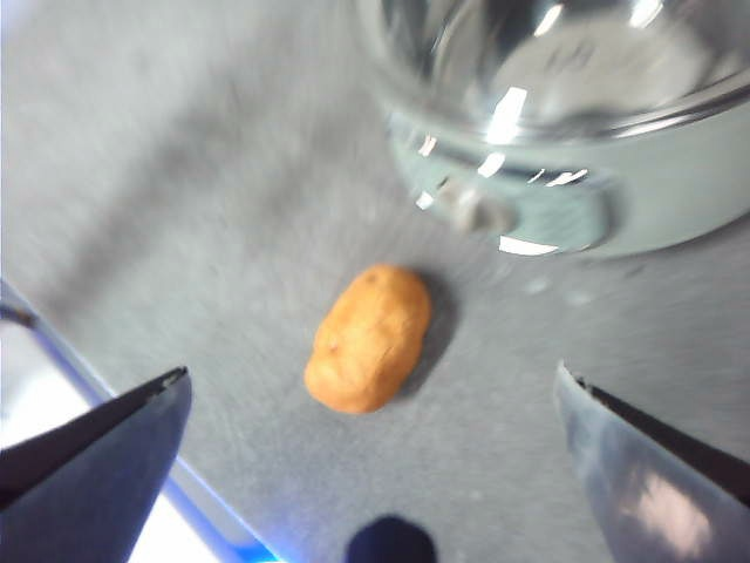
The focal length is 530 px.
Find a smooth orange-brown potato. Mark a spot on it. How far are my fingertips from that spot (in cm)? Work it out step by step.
Where the fingertips would meet: pixel (383, 381), depth ~ 13.4 cm
Smooth orange-brown potato: pixel (368, 339), depth ~ 29.0 cm
Forward = object depth - fingertip depth = 29.0 - 13.4 = 15.6 cm
Right of the fingertips ~ -0.9 cm
Down from the fingertips ~ 0.7 cm
Total distance = sqrt(forward**2 + right**2 + down**2) = sqrt(15.6**2 + (-0.9)**2 + 0.7**2) = 15.6 cm
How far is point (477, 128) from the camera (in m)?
0.223
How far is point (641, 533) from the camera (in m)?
0.101
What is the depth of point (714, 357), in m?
0.275
